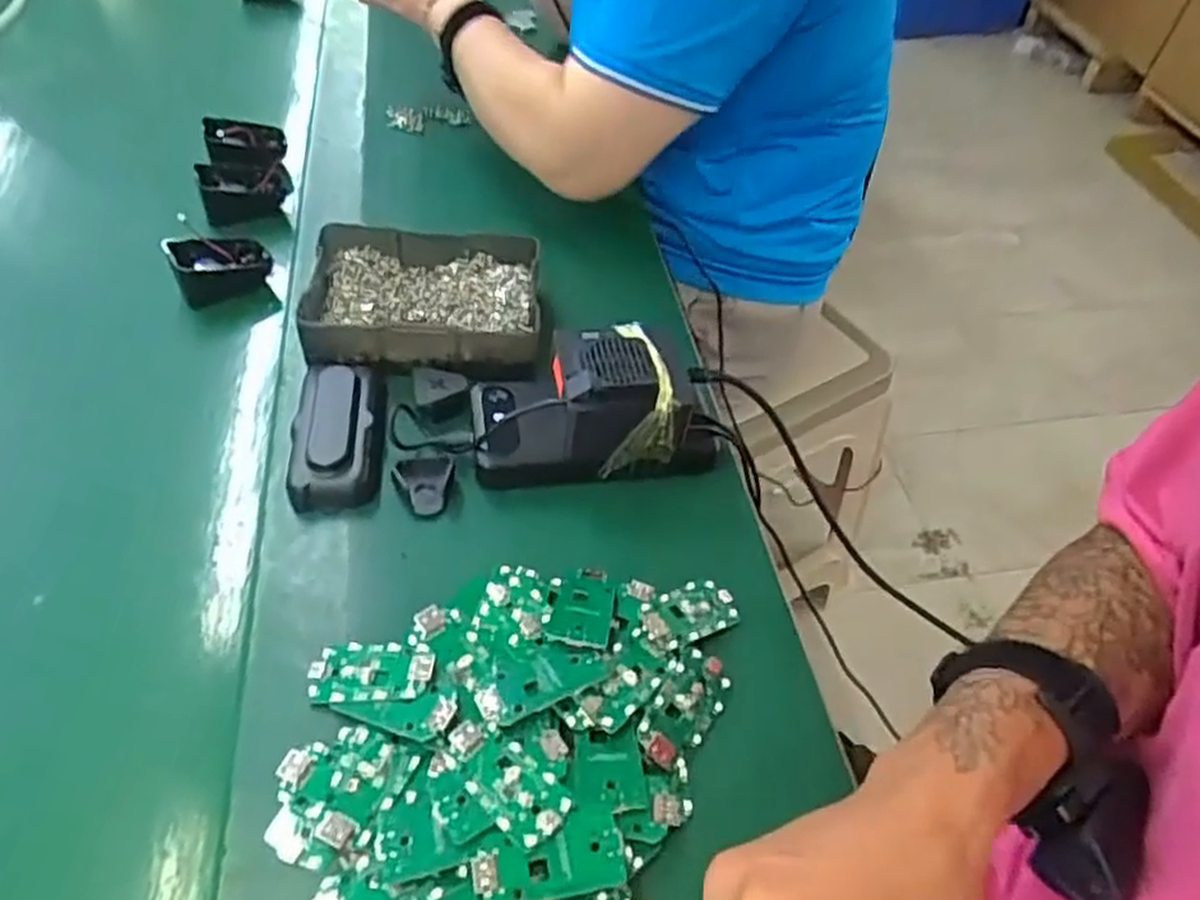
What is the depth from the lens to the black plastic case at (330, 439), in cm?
51.0
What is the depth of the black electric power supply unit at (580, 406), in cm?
50.3
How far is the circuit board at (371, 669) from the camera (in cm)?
40.7
